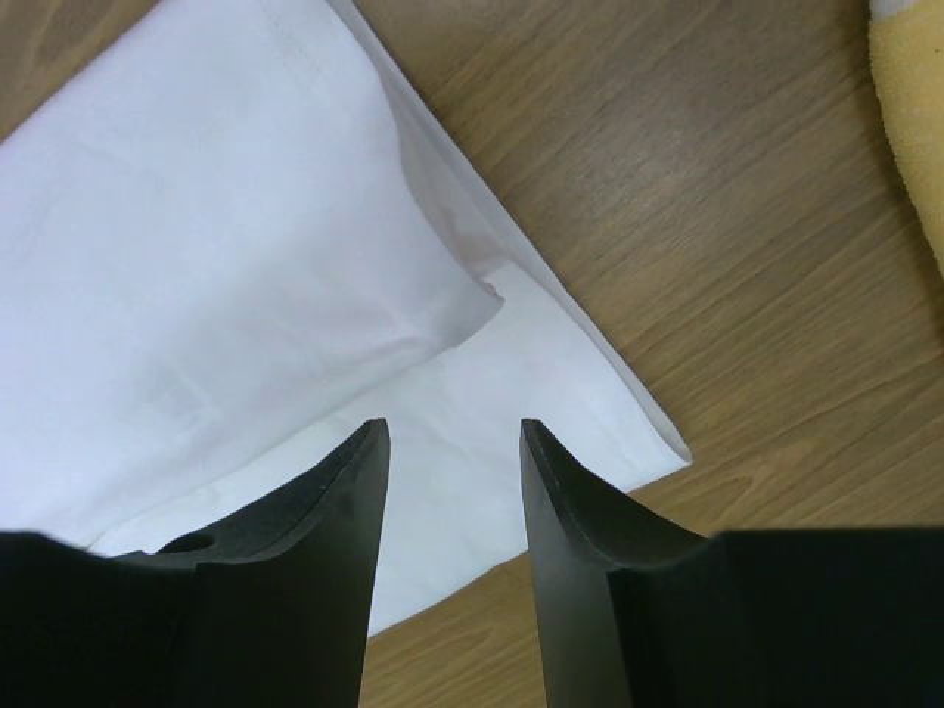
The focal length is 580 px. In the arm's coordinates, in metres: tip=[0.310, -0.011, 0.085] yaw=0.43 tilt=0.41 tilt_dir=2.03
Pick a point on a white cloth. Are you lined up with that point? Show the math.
White cloth: pixel (227, 139)
Where the gripper would land: (460, 324)
Gap right in the picture ≈ -0.072 m
Gap up in the picture ≈ 0.065 m
Picture right, in the arm's axes = (cos(yaw), sin(yaw)) = (cos(0.43), sin(0.43)) = (0.909, 0.417)
Picture up, in the arm's axes = (-sin(yaw), cos(yaw)) = (-0.417, 0.909)
Move = gap right · picture right + gap up · picture up = -0.072 · (0.909, 0.417) + 0.065 · (-0.417, 0.909) = (-0.093, 0.029) m
Target = tip + move = (0.310, -0.011) + (-0.093, 0.029) = (0.217, 0.018) m
Distance to move = √((-0.093)² + 0.029²) = 0.097 m
Lined up (within 0.02 m)? 0.097 ≥ 0.02, so no
